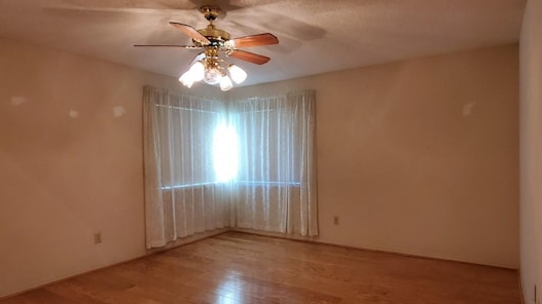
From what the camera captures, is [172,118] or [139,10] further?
[172,118]

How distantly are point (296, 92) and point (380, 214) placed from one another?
1930 millimetres

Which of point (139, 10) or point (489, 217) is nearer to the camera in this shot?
point (139, 10)

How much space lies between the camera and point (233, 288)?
10.5ft

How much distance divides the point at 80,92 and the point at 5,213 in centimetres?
133

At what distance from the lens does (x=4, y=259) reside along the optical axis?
10.1 feet

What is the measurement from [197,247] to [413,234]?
108 inches

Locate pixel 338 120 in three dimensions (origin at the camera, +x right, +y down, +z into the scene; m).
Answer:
(0.89, -0.41, 4.46)

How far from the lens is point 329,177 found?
4.55 metres

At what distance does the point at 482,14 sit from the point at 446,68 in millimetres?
1147

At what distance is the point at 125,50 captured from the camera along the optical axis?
11.4 ft

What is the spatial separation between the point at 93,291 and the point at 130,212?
1.07 metres

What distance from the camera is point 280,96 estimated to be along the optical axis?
4.87 m

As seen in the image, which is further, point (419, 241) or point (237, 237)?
point (237, 237)

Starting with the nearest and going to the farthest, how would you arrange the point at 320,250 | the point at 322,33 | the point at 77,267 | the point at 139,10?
the point at 139,10 < the point at 322,33 < the point at 77,267 < the point at 320,250

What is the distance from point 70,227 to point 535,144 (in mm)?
3991

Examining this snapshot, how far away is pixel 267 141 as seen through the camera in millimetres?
5001

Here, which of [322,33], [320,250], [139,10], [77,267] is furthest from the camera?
[320,250]

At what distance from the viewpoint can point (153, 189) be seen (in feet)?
13.9

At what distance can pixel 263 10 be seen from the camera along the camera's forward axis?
8.34ft

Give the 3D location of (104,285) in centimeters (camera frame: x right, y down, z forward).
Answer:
(-159, 127, 334)

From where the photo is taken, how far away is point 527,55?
95.5 inches

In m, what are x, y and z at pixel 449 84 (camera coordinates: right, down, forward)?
(1.97, -0.74, 3.74)
